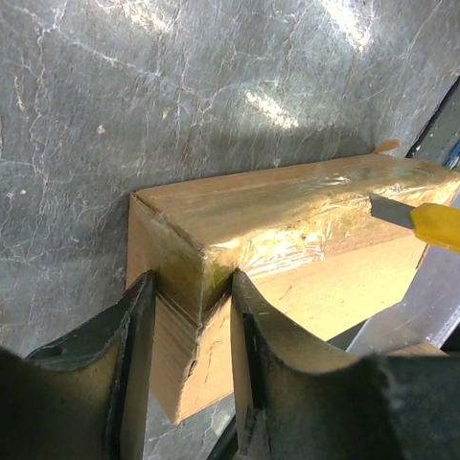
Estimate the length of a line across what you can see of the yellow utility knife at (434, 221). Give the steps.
True size ≈ 1.6 cm
Edges: (428, 243), (439, 204)
Size in the image = √((439 − 428)² + (243 − 204)²) = 41 px
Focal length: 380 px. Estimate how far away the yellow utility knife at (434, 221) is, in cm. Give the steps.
Depth = focal length × true size / size in the image = 380 × 1.6 / 41 = 14.8 cm
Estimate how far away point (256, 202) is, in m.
0.149
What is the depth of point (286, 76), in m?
0.168
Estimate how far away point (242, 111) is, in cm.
16.4
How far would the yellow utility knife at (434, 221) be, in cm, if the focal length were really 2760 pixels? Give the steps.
Depth = focal length × true size / size in the image = 2760 × 1.6 / 41 = 107.7 cm
